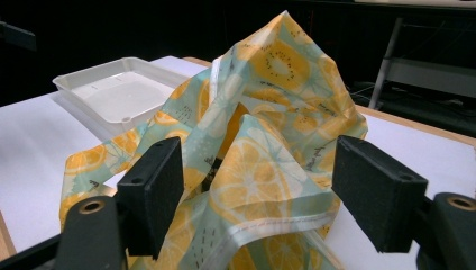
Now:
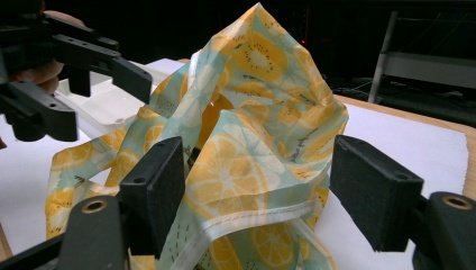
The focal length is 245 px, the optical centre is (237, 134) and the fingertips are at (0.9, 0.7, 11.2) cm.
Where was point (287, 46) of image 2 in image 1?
[313, 56]
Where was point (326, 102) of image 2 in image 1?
[348, 114]
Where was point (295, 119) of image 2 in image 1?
[312, 128]
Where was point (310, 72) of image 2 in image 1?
[334, 82]
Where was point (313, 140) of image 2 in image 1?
[330, 149]
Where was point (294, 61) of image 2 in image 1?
[317, 70]
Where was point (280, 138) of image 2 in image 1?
[296, 146]
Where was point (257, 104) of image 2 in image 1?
[271, 109]
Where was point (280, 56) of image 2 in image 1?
[302, 65]
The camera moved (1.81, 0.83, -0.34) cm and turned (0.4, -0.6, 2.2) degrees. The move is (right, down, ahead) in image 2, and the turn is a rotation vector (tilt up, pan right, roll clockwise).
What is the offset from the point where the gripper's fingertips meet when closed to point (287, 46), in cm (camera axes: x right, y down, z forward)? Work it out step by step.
Match in image 1: (313, 56)
Lens distortion: small
Without the rotation = (313, 56) rotated by (-0.4, 0.6, -2.2) degrees = (313, 55)
Shift in x = 313 - 287 = 26 px
Pixels from centre = 313 - 237 = 76 px
Depth = (focal length * move right - pixels from centre * move ahead) / shift = (245 * 1.81 - 76 * (-0.34)) / 26 = (443.45 - (-25.84)) / 26 = 469.29 / 26 = 18.0 cm
Right of the camera = (x - centre x) * depth / focal length = (287 - 237) * 18.0 / 245 = 3.7 cm
Down from the camera = (y - centre y) * depth / focal length = (46 - 134) * 18.0 / 245 = -6.5 cm
Offset = (right, down, depth) - fingertips = (3.7, -6.5, 18.0) - (0.9, 0.7, 11.2) = (2.8, -7.2, 6.8) cm
If I closed now, would that point be between the fingertips? no
